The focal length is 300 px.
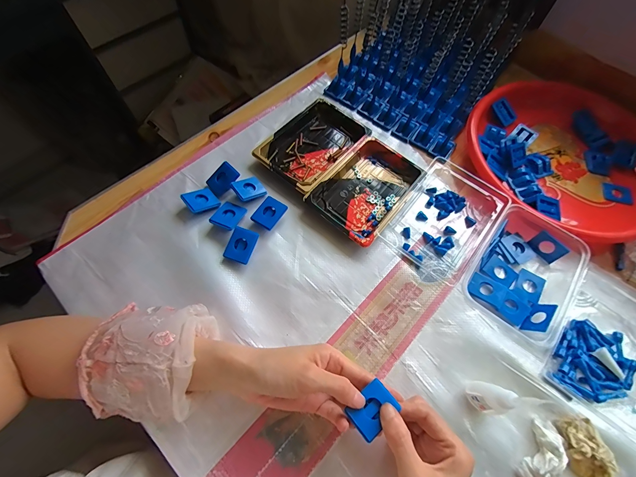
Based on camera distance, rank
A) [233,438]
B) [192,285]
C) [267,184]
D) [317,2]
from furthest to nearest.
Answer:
1. [317,2]
2. [267,184]
3. [192,285]
4. [233,438]

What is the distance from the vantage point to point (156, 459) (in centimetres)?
34.3

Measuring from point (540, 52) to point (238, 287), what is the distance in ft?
2.40

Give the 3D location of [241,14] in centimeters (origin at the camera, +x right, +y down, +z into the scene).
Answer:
(-26.0, -75.7, 100.8)

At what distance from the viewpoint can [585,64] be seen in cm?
56.1

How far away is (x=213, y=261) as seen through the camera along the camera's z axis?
0.39 meters

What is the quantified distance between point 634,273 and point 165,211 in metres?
0.66

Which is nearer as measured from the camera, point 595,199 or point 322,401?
point 322,401

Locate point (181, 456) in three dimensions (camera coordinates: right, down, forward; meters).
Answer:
(-0.139, 0.223, 0.305)

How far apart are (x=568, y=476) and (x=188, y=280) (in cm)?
47.8

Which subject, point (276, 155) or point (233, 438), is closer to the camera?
point (233, 438)

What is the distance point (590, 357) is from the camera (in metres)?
0.36

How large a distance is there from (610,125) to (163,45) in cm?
125.5

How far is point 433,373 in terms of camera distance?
1.140ft

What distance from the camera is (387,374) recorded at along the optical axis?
34.4cm

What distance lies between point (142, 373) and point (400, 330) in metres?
0.28

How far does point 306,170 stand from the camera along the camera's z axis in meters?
0.47

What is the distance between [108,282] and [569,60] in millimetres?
860

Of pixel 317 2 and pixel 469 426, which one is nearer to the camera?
pixel 469 426

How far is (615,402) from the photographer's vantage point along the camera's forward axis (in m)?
0.34

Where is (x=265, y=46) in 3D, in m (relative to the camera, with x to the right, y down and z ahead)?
(-0.177, -0.643, 1.000)

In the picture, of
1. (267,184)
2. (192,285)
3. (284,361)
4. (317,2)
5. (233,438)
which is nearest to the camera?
(284,361)

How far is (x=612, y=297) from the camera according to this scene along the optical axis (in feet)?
1.33
